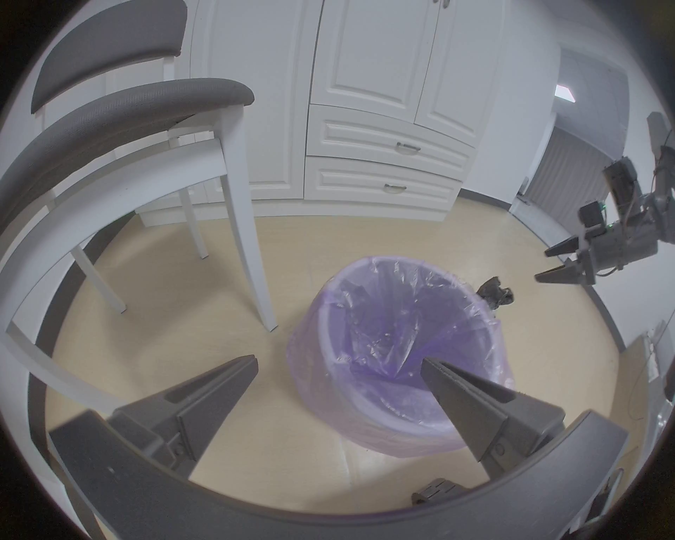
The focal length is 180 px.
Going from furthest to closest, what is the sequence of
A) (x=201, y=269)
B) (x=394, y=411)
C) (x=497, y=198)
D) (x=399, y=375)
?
(x=497, y=198) → (x=201, y=269) → (x=399, y=375) → (x=394, y=411)

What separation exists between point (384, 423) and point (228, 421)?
323mm

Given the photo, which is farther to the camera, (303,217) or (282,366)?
(303,217)

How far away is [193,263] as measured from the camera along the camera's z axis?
0.511 metres

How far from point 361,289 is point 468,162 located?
938 millimetres

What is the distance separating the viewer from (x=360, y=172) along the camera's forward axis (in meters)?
0.680

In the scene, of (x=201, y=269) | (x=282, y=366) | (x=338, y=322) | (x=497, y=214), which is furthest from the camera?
(x=497, y=214)

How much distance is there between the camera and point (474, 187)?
1412mm

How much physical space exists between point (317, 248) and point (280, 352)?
15.04 inches

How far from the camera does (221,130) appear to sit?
5.01 inches

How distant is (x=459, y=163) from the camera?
69.0 cm

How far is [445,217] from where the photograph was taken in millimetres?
1024

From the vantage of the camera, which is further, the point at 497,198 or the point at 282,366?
the point at 497,198

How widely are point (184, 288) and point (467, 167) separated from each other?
49.54 inches

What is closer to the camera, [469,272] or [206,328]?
[206,328]

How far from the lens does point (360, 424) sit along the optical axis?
0.442ft

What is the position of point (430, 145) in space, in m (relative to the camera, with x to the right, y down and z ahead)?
(0.393, -0.526, 0.619)

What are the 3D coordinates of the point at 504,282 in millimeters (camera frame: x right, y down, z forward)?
(779, 53, 659)

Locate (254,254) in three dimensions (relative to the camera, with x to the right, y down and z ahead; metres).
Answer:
(-0.119, -0.023, 0.249)

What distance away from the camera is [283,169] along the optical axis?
0.616m

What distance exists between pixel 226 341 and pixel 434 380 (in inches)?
17.02

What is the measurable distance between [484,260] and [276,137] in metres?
1.049

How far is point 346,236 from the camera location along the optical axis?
71.9 cm
